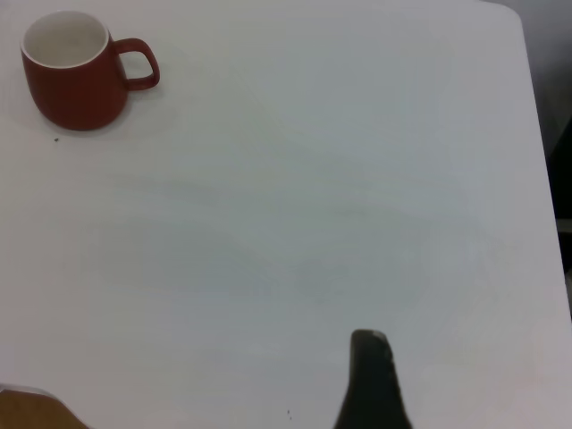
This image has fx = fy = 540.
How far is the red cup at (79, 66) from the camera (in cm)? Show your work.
Real span ~ 10.2 cm
Edges: (35, 104), (113, 38)
Span in the image = sqrt((113 - 35)**2 + (104 - 38)**2) = 102 px
Depth = focal length * real span / span in the image = 540 * 10.2 / 102 = 54.0 cm
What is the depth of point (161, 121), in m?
0.583
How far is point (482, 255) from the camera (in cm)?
52.9
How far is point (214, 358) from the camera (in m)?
0.461
